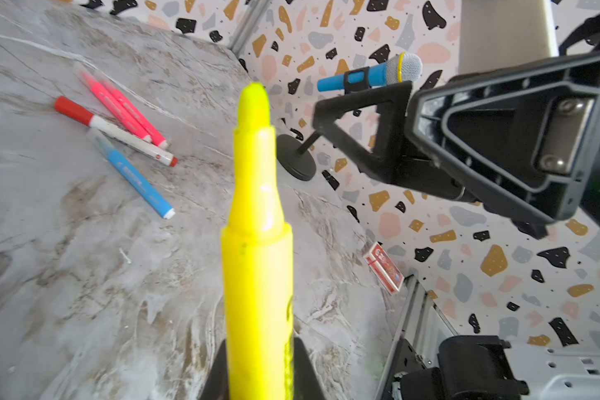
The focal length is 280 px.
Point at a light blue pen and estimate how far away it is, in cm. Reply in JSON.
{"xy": [118, 160], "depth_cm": 32.6}
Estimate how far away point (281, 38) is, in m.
0.724
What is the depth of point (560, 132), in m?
0.120
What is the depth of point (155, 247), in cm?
30.6
